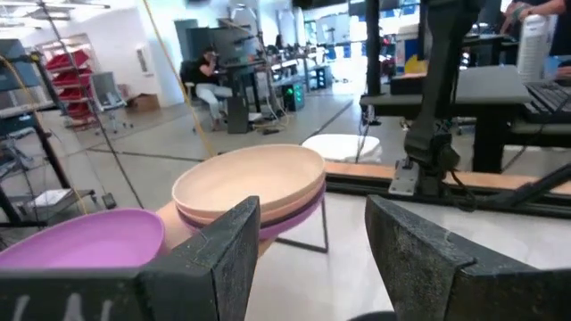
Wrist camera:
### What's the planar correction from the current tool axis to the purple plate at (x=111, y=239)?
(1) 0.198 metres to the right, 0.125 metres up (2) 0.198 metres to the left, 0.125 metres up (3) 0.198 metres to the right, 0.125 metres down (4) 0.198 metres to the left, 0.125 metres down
4

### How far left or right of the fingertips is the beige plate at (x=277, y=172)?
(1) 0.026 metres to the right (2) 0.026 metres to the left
2

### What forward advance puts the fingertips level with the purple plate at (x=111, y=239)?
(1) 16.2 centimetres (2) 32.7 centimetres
1

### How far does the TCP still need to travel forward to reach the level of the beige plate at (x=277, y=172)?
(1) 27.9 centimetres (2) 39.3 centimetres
1

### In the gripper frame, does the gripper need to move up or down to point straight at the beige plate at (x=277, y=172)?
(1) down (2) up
1

